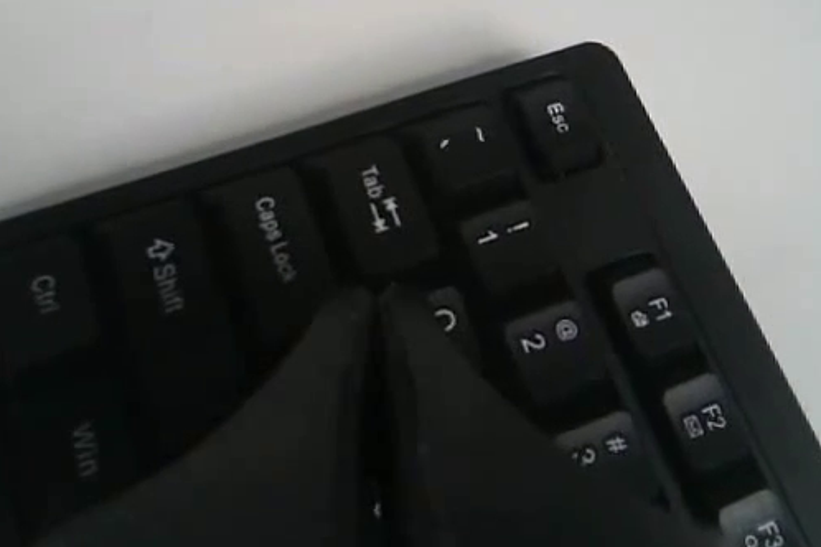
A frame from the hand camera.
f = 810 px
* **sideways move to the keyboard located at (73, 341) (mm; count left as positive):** 47
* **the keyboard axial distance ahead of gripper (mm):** 11
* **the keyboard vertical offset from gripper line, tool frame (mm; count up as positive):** 2
